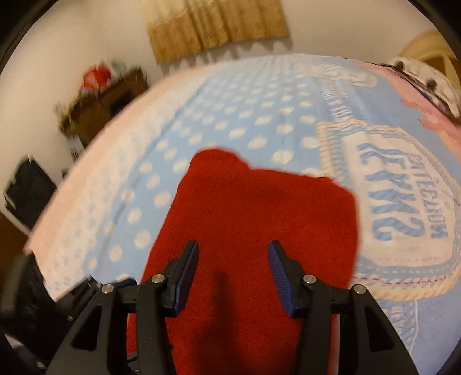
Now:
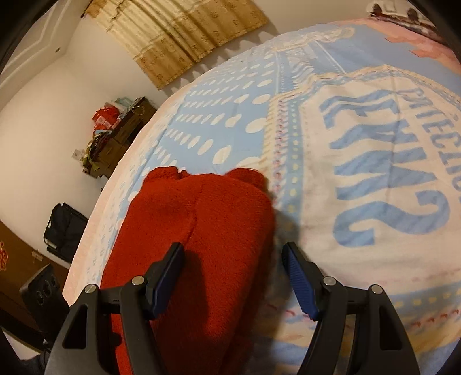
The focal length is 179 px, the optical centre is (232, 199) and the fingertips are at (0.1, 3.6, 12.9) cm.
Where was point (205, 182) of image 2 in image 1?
[302, 180]
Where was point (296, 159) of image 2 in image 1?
[346, 180]
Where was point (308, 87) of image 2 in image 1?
[347, 125]
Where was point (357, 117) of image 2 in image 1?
[382, 164]
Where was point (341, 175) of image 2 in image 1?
[372, 198]
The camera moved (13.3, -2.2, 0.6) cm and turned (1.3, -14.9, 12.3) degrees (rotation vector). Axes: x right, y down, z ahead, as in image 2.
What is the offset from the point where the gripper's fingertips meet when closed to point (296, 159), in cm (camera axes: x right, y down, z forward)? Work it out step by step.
Match in image 1: (346, 180)
Lens distortion: too large to triangulate
Estimated depth ≈ 14.9 cm
Right of the camera ≈ 5.7 cm
Down from the camera ≈ -3.5 cm
Offset = (right, down, depth) − fingertips = (5.7, -3.5, 14.9) − (0.1, 3.6, 12.9) = (5.6, -7.1, 2.0) cm
If I closed now, would that point be between the fingertips? no
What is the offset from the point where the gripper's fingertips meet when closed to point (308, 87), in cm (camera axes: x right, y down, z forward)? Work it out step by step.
Match in image 1: (347, 125)
Lens distortion: too large to triangulate
Estimated depth ≈ 19.6 cm
Right of the camera ≈ 10.7 cm
Down from the camera ≈ -15.6 cm
Offset = (right, down, depth) − fingertips = (10.7, -15.6, 19.6) − (0.1, 3.6, 12.9) = (10.6, -19.2, 6.7) cm
If I closed now, would that point be between the fingertips? no
